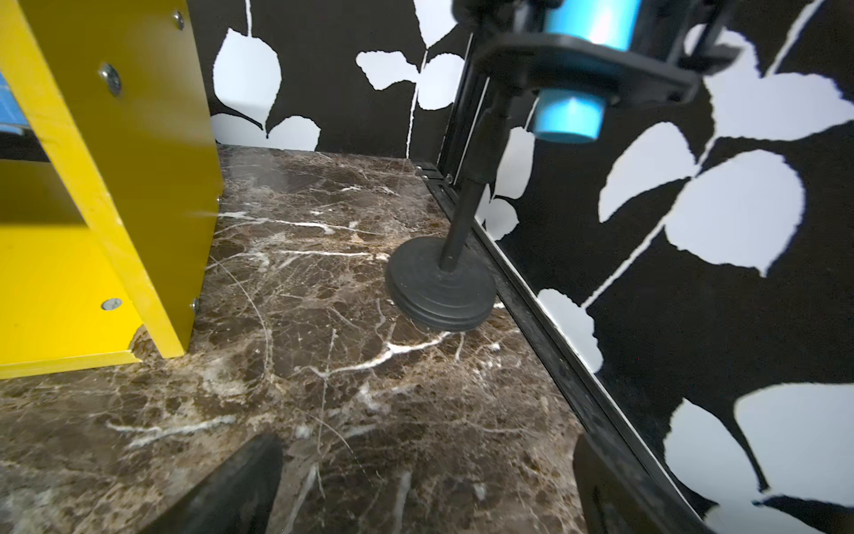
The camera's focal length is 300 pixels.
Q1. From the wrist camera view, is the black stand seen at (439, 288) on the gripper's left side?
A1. No

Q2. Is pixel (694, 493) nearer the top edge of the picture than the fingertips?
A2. No

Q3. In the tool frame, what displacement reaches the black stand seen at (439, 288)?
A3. Right 1.2 cm, then down 4.1 cm, then forward 16.8 cm

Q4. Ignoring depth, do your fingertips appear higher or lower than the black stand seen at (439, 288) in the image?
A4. Lower

